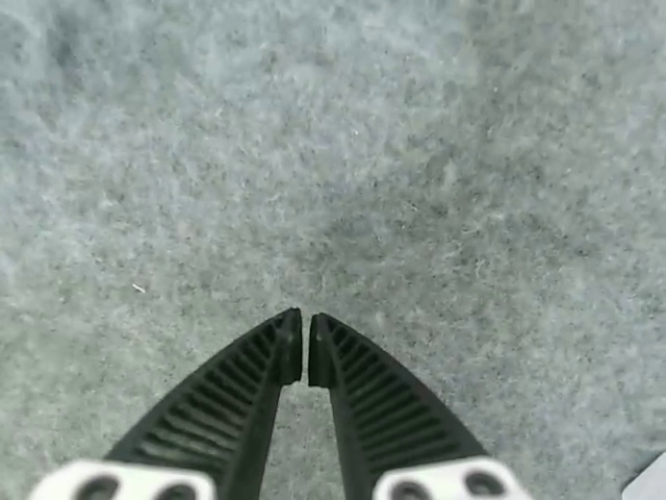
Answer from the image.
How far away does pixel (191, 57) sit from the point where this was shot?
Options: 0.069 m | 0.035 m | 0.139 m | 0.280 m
0.139 m

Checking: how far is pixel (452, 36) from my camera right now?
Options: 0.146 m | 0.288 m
0.146 m

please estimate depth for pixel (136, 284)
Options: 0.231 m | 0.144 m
0.144 m

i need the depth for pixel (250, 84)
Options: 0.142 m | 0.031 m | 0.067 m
0.142 m

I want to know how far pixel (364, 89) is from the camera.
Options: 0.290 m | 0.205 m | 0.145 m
0.145 m

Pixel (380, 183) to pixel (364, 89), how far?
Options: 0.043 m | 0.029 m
0.029 m

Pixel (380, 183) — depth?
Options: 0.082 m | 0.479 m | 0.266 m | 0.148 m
0.148 m

